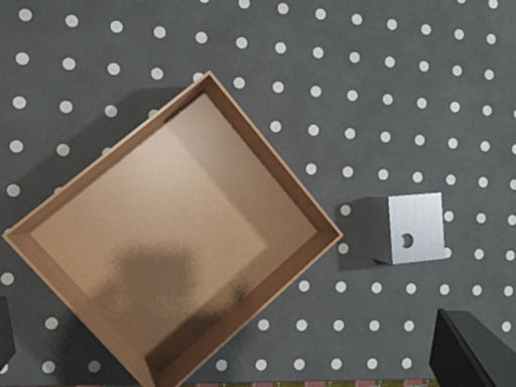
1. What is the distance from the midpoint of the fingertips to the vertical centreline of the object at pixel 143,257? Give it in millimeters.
About 8 mm.
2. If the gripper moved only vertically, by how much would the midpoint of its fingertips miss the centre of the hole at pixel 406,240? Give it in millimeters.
About 242 mm.
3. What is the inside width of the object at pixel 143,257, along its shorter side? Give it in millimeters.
About 200 mm.
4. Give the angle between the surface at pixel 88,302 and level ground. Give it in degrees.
About 89°.
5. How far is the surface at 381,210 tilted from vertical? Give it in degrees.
About 0°.
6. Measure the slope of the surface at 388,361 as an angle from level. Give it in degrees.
About 0°.
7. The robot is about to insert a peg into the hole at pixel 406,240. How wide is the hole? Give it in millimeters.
About 16 mm.
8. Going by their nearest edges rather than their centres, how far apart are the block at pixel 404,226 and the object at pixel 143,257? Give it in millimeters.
About 59 mm.
